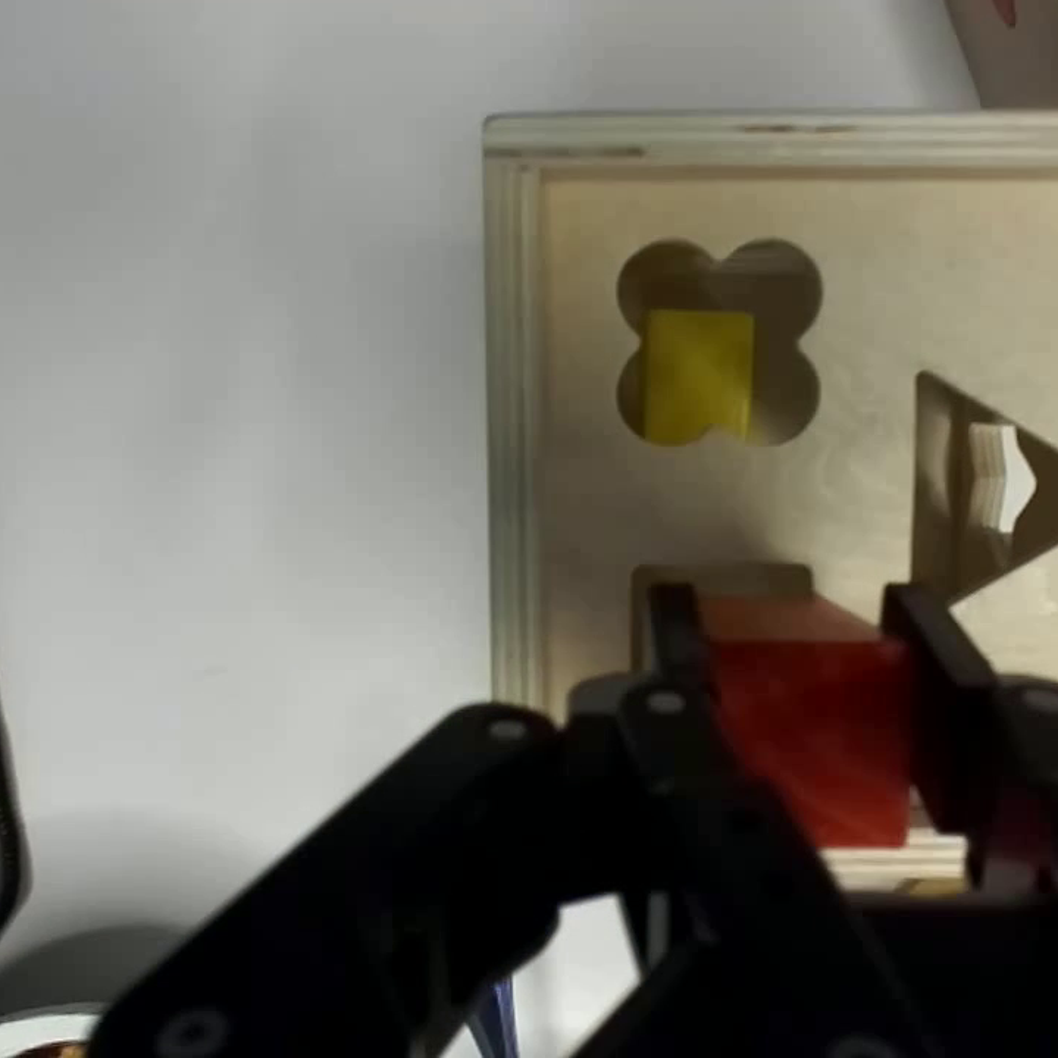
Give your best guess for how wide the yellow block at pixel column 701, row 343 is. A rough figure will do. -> 0.02 m
